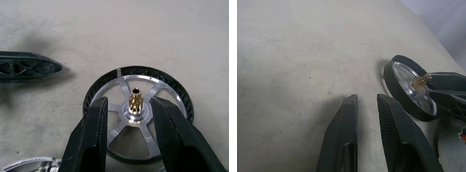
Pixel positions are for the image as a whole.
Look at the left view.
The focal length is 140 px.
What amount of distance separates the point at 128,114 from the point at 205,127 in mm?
64

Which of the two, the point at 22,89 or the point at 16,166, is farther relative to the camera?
the point at 22,89

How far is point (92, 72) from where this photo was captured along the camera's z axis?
0.162 meters

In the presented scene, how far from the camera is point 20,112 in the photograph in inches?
5.29

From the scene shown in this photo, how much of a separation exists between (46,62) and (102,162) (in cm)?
11.8

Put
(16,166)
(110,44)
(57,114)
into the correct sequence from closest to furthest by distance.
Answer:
(16,166)
(57,114)
(110,44)

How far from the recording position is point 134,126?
0.362ft

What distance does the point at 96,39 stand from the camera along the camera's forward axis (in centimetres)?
19.9

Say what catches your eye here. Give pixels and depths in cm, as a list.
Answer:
- spoked rotor (138, 113): 11.3 cm

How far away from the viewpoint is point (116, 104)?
126 mm

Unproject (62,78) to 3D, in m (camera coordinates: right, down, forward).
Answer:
(-0.056, -0.009, 0.158)

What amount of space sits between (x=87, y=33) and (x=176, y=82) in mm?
147

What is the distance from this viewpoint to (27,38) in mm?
212

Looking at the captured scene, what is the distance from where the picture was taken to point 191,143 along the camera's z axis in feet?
0.190

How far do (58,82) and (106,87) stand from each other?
5.6 cm

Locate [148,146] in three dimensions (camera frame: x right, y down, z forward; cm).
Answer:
(2.6, 4.3, 10.2)

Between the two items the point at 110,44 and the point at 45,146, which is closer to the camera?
the point at 45,146

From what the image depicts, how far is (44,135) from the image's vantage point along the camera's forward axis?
0.120 metres
